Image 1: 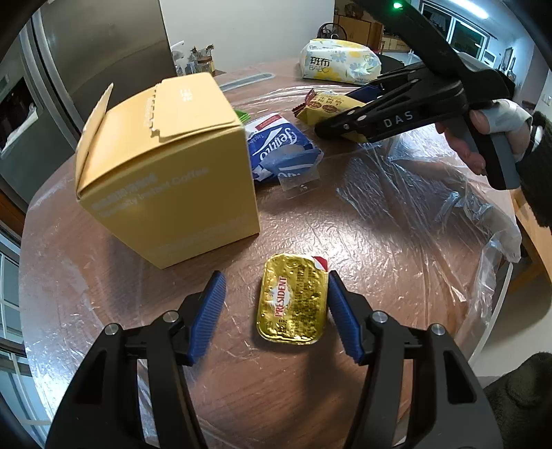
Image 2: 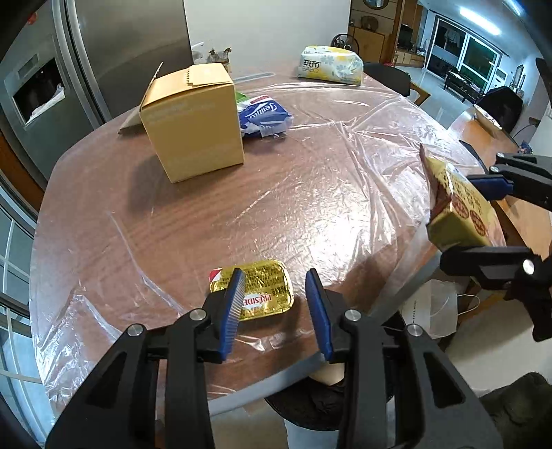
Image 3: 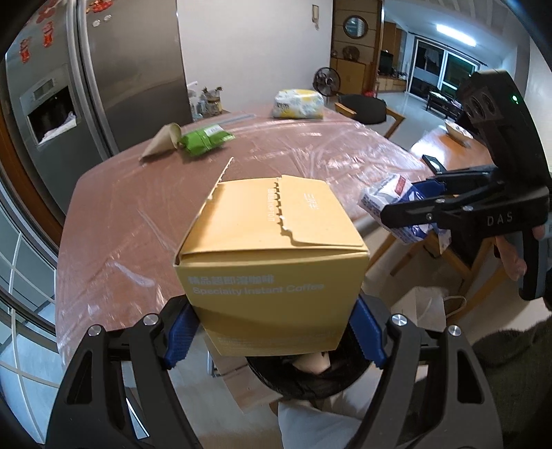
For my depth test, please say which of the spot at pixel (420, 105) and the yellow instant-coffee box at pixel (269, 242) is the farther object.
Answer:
The spot at pixel (420, 105), I'd say.
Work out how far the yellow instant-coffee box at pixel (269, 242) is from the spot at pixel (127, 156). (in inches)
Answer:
Best guess: 18.9 inches.
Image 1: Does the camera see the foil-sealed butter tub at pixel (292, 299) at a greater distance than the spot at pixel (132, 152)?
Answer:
yes
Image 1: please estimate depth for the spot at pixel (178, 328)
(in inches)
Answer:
Depth: 2.8 inches.
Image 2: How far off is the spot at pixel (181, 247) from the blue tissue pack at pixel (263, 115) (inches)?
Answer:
About 5.8 inches.
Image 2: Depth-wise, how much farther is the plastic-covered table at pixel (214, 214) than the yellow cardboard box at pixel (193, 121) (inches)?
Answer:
Depth difference is 1.1 inches.
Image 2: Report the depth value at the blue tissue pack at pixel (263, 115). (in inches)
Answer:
I'd estimate 7.6 inches.
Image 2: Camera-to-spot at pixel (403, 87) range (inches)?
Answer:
Looks like 38.0 inches.
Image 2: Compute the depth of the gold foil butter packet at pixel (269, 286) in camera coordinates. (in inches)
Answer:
Estimated at 4.7 inches.
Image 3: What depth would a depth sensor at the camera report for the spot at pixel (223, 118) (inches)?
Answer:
The spot at pixel (223, 118) sits about 18.7 inches away.
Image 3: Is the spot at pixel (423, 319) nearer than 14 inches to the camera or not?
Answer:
no
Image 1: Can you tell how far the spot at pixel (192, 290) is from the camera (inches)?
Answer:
4.8 inches.
